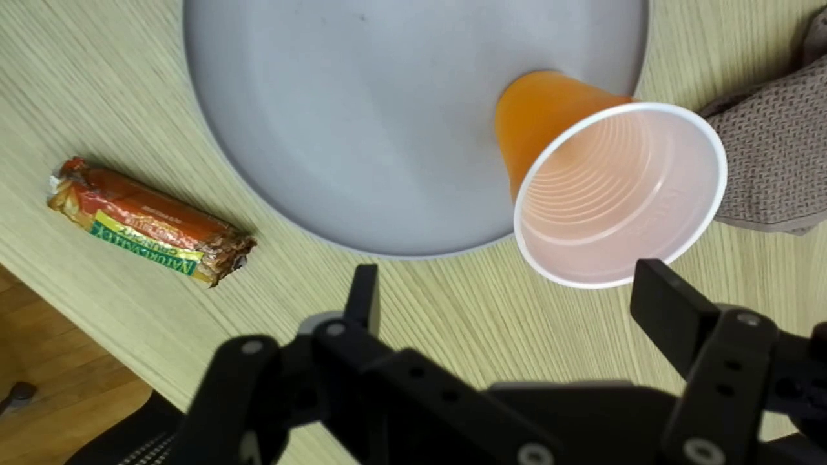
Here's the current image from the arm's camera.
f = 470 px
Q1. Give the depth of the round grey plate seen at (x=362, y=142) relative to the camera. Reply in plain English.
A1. The depth of the round grey plate seen at (x=362, y=142) is 31cm.

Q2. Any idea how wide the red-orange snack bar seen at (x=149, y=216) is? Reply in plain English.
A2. From the image, the width of the red-orange snack bar seen at (x=149, y=216) is estimated at 4cm.

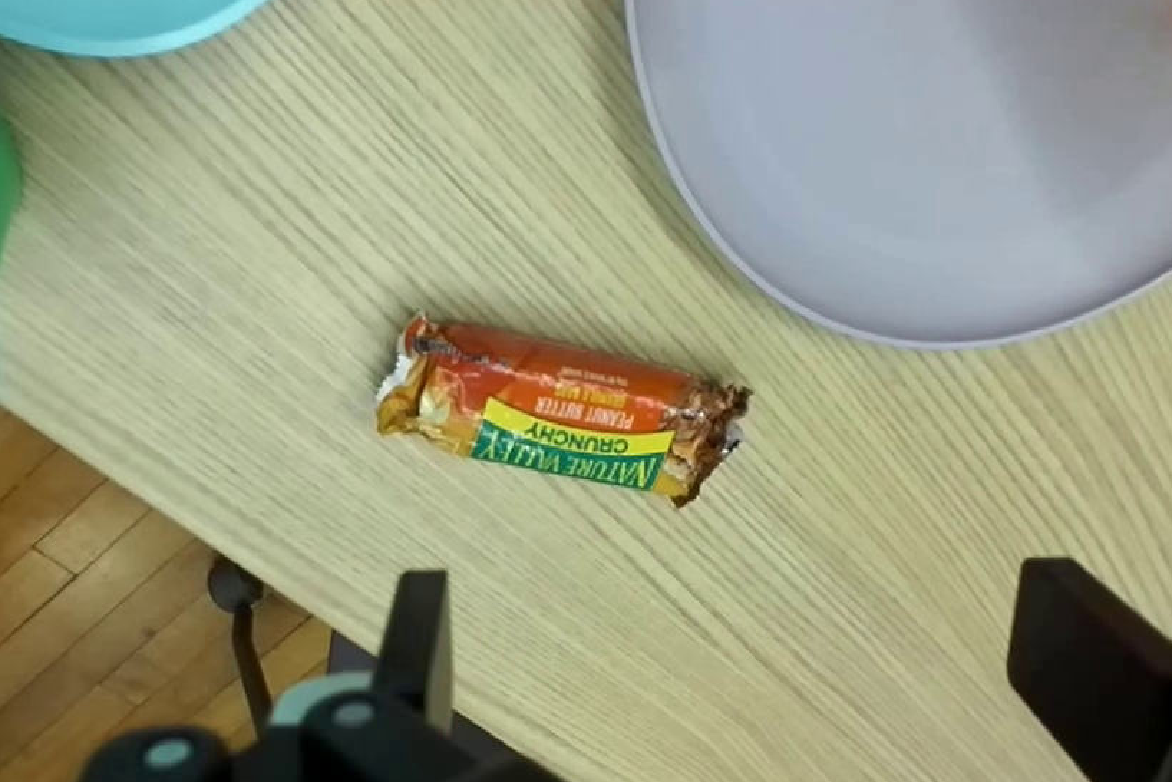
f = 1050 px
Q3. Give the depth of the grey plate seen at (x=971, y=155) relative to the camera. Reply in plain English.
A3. The depth of the grey plate seen at (x=971, y=155) is 34cm.

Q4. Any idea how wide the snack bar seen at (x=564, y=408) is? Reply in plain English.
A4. From the image, the width of the snack bar seen at (x=564, y=408) is estimated at 4cm.

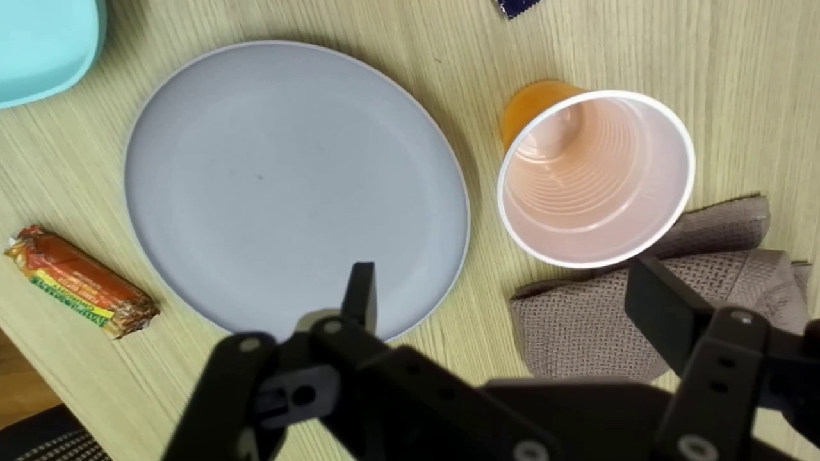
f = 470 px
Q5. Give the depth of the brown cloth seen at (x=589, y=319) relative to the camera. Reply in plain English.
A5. The depth of the brown cloth seen at (x=589, y=319) is 38cm.

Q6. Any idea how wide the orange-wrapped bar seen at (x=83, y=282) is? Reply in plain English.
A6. From the image, the width of the orange-wrapped bar seen at (x=83, y=282) is estimated at 4cm.

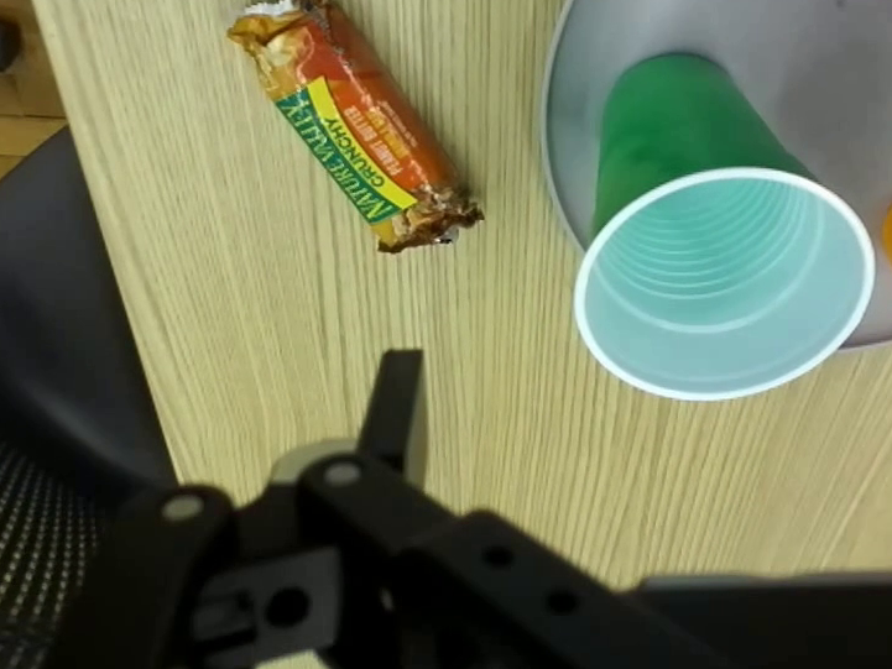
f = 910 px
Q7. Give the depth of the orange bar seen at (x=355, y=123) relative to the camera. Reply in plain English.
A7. The depth of the orange bar seen at (x=355, y=123) is 35cm.

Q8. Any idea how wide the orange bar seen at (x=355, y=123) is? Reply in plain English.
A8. From the image, the width of the orange bar seen at (x=355, y=123) is estimated at 4cm.

